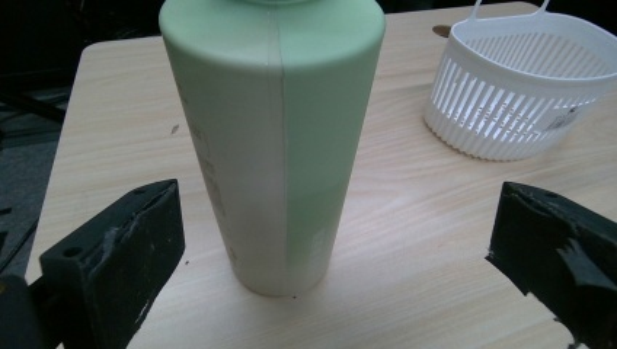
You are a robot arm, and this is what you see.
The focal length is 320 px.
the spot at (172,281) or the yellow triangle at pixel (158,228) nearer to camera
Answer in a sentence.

I don't see a yellow triangle.

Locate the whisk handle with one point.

I can't find the whisk handle in this picture.

Let me know the depth of the bottle at pixel (272,138). Round it. Answer in a sentence.

The bottle at pixel (272,138) sits about 11 cm away.

